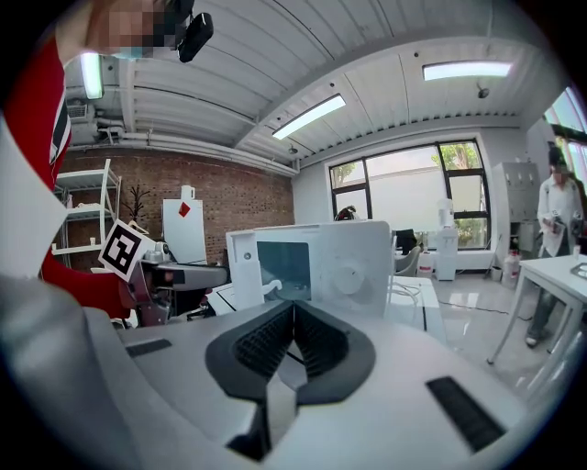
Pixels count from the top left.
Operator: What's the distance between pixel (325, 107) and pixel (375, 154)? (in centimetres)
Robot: 190.7cm
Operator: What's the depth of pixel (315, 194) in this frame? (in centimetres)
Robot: 349.9cm
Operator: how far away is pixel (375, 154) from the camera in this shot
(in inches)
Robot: 103.0in
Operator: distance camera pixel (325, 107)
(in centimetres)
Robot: 137.8cm
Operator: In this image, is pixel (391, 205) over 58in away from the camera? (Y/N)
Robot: Y
